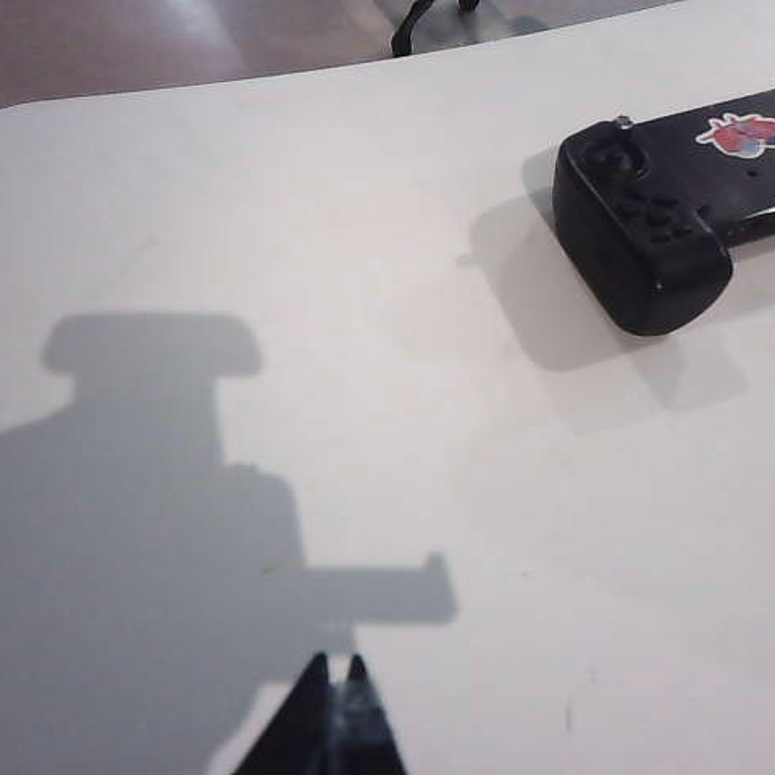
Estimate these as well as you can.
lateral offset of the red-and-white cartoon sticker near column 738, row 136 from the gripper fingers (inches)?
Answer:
7 in right
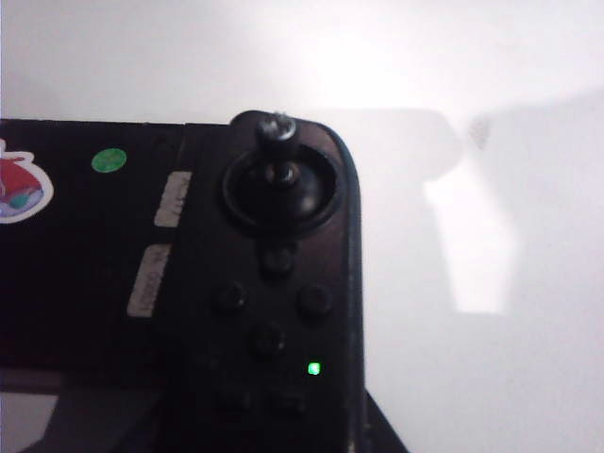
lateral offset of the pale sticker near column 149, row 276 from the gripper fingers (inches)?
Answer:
1 in left
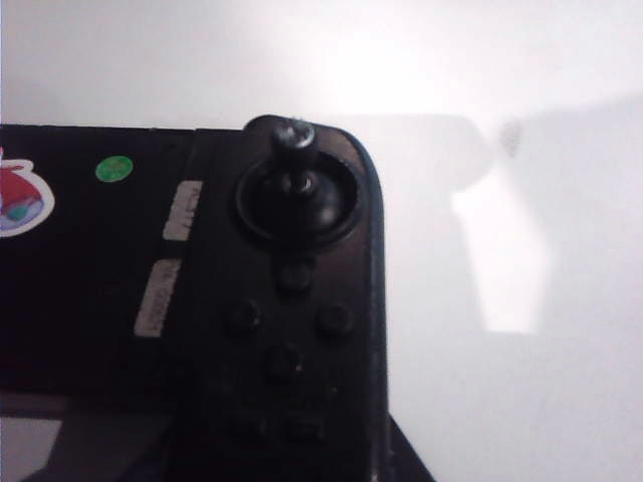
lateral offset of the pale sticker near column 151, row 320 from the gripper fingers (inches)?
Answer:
1 in left
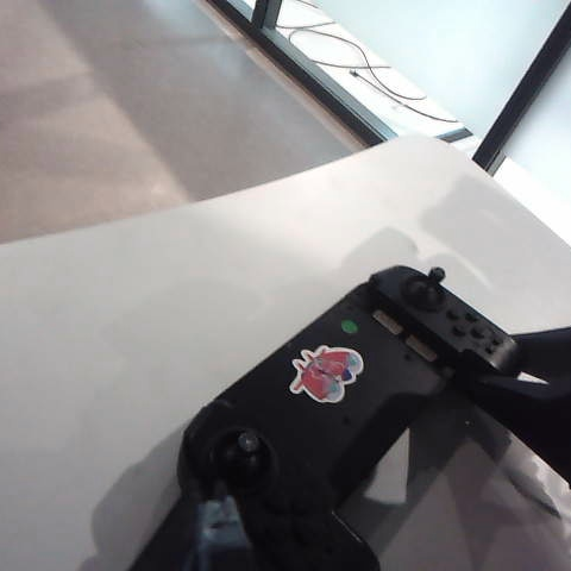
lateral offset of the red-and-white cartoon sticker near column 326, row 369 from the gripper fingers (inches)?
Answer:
2 in right
